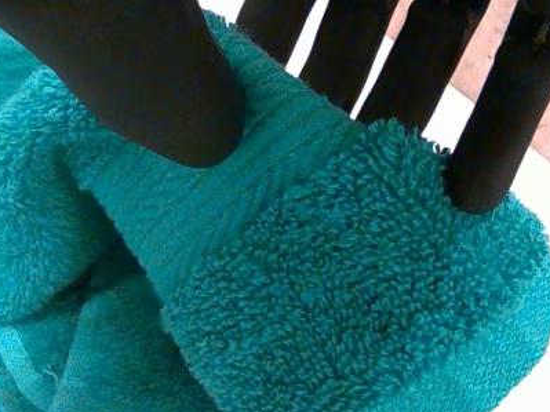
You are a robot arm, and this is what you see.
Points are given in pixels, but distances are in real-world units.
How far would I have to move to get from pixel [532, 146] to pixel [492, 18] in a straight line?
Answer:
6.4 inches
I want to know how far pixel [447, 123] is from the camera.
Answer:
22.8 inches
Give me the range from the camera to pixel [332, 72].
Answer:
5.4 inches
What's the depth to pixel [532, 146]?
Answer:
25.3 inches
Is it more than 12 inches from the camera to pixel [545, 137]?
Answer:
Yes
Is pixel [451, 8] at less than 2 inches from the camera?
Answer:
No
